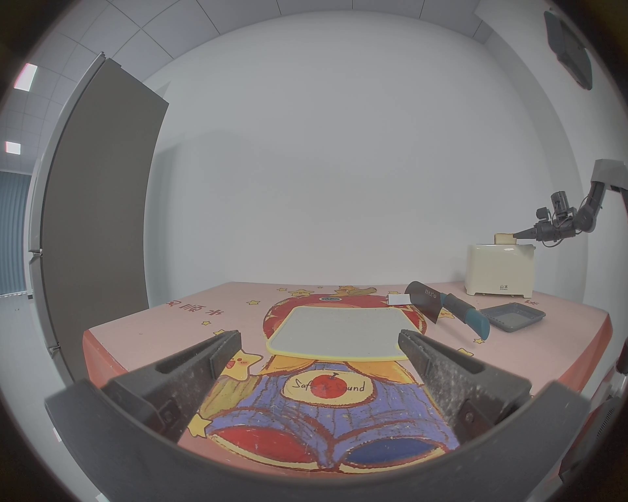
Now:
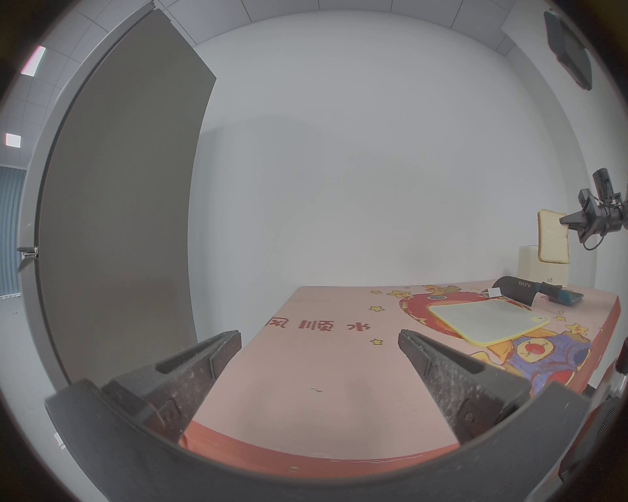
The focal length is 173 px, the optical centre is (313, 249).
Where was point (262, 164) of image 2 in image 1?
[200, 175]
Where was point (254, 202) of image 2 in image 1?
[193, 208]
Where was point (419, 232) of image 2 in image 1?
[337, 231]
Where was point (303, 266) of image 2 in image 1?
[228, 264]
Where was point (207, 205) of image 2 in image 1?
[162, 212]
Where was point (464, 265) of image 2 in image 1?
[398, 266]
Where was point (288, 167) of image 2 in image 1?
[218, 176]
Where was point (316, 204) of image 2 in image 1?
[238, 207]
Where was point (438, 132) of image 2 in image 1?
[367, 124]
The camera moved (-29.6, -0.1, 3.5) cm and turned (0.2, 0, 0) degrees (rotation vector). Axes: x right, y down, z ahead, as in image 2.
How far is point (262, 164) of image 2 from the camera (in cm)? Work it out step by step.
Match in image 1: (200, 175)
Lens distortion: too large to triangulate
Depth ≈ 59.0 cm
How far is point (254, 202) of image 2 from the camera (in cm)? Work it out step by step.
Match in image 1: (193, 208)
Lens distortion: too large to triangulate
Depth ≈ 59.9 cm
